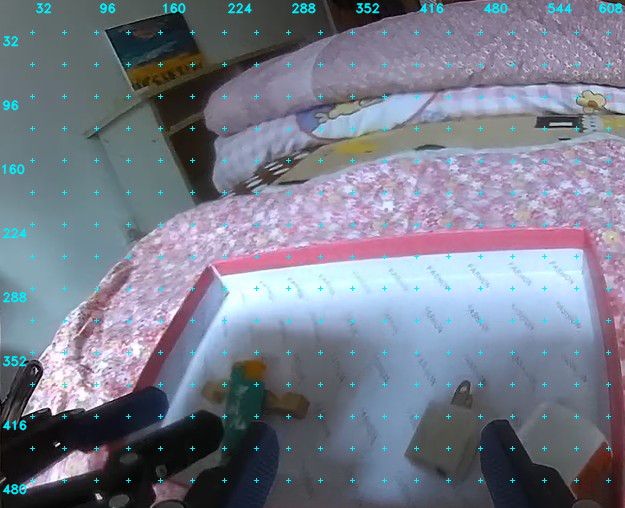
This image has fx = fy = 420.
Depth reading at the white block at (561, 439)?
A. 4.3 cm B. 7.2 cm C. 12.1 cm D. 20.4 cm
C
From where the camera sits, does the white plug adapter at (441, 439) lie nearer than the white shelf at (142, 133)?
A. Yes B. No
A
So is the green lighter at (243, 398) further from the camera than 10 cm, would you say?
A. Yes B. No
A
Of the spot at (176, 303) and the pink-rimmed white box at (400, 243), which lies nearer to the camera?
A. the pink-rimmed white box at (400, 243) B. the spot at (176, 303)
A
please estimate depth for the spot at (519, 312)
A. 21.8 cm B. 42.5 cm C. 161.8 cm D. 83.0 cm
A
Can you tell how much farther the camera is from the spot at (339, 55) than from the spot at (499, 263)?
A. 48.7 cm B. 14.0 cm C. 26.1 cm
A
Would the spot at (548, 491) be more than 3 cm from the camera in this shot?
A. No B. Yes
B
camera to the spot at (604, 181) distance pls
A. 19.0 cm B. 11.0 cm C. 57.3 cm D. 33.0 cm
D
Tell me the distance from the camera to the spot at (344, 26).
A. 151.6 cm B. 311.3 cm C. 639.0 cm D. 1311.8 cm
B
